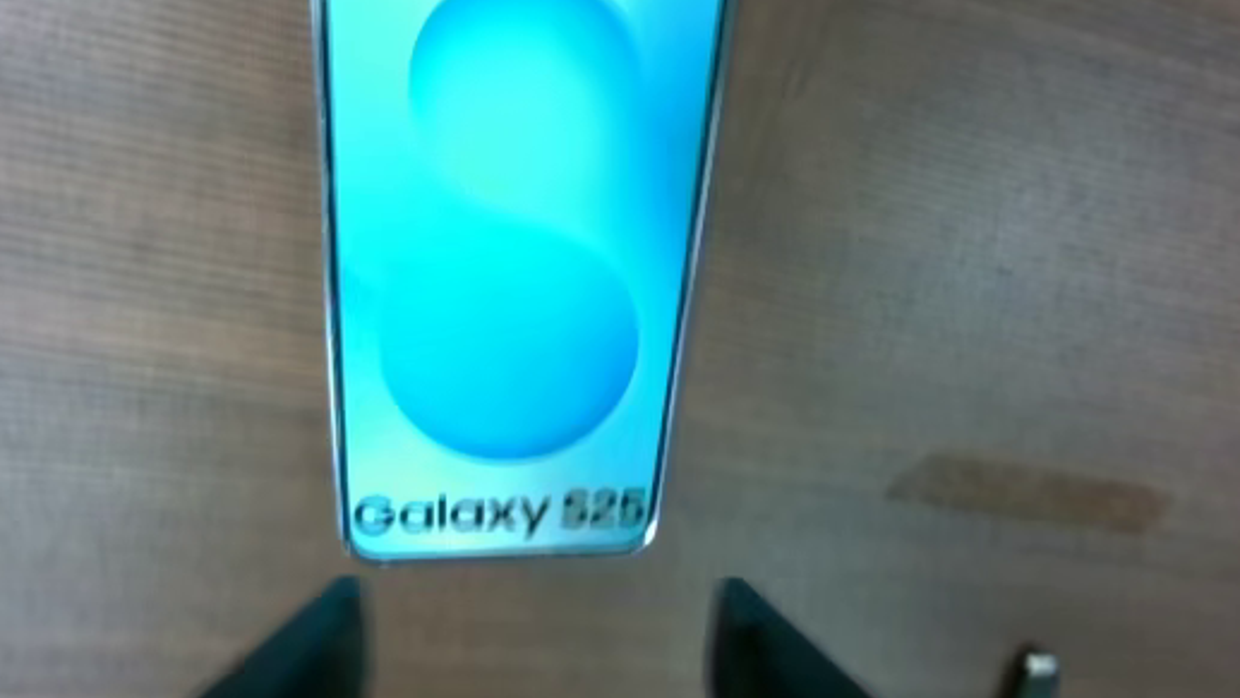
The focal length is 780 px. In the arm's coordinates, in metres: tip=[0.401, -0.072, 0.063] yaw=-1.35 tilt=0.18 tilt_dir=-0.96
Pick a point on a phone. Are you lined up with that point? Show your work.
Phone: at (521, 25)
Going straight down, the gripper lands at: (492, 385)
Offset right in the picture ≈ 0.006 m
Offset up in the picture ≈ 0.067 m
Picture right, in the arm's axes = (cos(yaw), sin(yaw)) = (cos(-1.35), sin(-1.35)) = (0.219, -0.976)
Picture up, in the arm's axes = (-sin(yaw), cos(yaw)) = (0.976, 0.219)
Move = offset right × picture right + offset up × picture up = 0.006 × (0.219, -0.976) + 0.067 × (0.976, 0.219) = (0.067, 0.009) m
New position = tip + move = (0.401, -0.072) + (0.067, 0.009) = (0.468, -0.063) m
Distance to move = √(0.067² + 0.009²) = 0.068 m
Lined up (within 0.02 m)? 0.068 ≥ 0.02, so no
